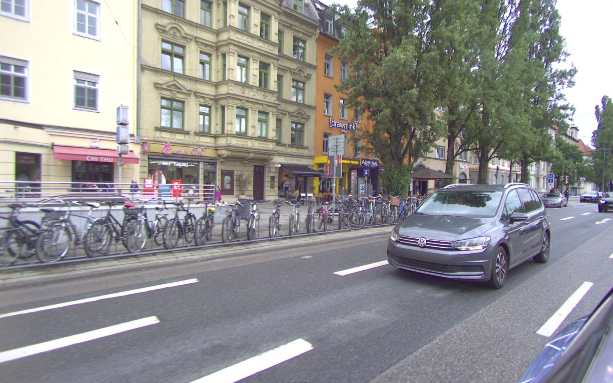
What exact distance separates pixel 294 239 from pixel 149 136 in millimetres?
13552

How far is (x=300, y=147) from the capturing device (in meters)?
25.8

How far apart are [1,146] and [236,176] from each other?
11791 millimetres

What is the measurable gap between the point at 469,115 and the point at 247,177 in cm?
1853

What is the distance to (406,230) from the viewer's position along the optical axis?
17.9 feet

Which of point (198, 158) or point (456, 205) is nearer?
point (456, 205)

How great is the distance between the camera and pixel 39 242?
5.70 meters

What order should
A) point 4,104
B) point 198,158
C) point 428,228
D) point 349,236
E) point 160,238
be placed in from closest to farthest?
point 428,228 → point 160,238 → point 349,236 → point 4,104 → point 198,158

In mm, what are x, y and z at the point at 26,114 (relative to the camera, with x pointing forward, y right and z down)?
(14968, -13047, -3325)

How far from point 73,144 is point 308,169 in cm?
1500

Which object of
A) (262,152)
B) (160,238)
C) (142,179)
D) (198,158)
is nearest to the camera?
(160,238)

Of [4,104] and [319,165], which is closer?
[4,104]

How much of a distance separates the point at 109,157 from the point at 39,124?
347 centimetres

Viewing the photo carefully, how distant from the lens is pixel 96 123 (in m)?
16.8

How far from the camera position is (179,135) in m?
19.5

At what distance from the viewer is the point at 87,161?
16.6 meters

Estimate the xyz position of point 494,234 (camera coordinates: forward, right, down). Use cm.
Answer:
(471, 286, 67)

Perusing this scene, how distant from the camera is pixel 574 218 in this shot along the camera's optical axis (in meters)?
17.2

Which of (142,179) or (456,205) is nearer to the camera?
(456,205)

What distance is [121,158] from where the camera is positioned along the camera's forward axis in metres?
16.1

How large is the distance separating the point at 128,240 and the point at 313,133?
21437mm

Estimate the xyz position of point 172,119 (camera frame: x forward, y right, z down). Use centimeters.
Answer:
(1949, -799, -402)

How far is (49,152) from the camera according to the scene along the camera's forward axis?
609 inches
